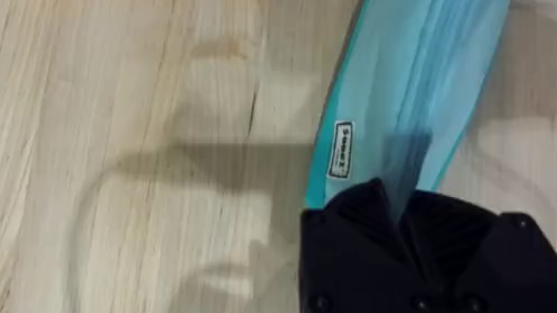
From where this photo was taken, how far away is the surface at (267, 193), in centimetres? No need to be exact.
approx. 27 cm
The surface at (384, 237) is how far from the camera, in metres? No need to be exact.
approx. 0.15 m
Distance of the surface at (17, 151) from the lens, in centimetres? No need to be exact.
approx. 27 cm
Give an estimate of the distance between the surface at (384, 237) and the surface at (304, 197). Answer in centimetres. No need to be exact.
approx. 13 cm
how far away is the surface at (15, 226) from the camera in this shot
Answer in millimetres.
approx. 269 mm
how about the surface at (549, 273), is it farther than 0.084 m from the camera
yep
